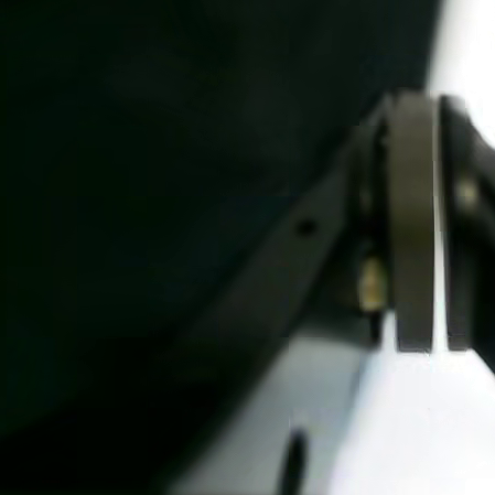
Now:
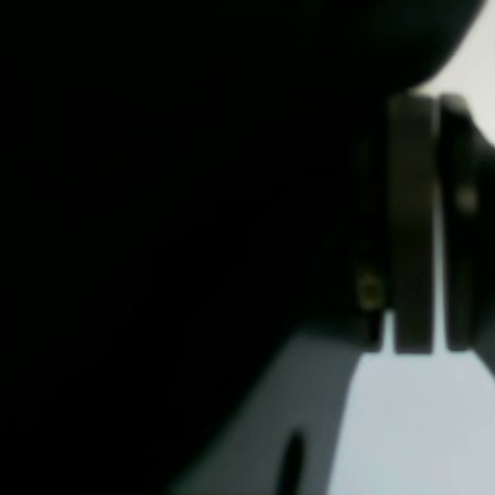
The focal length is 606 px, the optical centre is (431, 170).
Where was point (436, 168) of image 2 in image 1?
on the gripper
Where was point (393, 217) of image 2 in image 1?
on the gripper
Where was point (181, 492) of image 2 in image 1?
on the gripper
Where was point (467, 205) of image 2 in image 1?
on the gripper
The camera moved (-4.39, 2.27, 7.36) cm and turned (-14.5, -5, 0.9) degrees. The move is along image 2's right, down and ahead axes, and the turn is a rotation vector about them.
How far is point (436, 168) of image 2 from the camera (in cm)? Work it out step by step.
Match in image 1: it moves with the camera, so can't triangulate
Depth ≈ 9.7 cm
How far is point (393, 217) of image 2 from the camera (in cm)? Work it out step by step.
Match in image 1: it moves with the camera, so can't triangulate
Depth ≈ 9.4 cm
